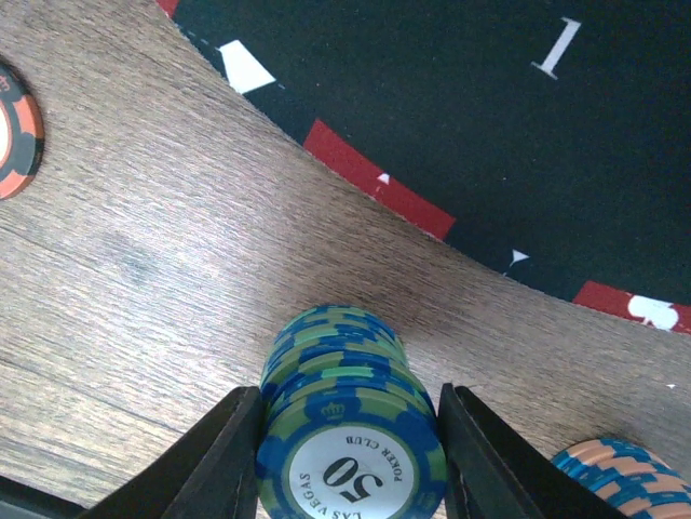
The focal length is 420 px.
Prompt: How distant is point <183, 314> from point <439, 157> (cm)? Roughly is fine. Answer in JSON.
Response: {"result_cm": 8}

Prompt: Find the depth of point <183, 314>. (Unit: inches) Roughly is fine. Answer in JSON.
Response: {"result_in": 5}

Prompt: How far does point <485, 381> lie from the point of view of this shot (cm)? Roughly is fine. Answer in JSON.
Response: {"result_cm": 13}

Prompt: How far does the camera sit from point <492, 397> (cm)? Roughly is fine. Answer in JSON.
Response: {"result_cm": 13}

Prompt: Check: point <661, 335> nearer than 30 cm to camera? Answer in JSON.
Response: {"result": true}

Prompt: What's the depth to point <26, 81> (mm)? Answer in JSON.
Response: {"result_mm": 105}

